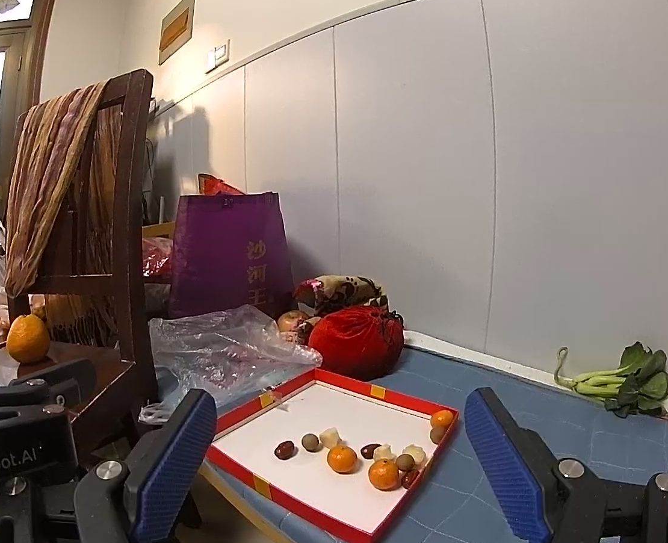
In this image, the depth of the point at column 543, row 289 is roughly 59.2 centimeters.
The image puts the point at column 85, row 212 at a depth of 54.0 centimeters.
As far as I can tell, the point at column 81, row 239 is 53.5 centimeters from the camera.
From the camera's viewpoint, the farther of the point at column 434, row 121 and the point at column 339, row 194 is the point at column 339, row 194.
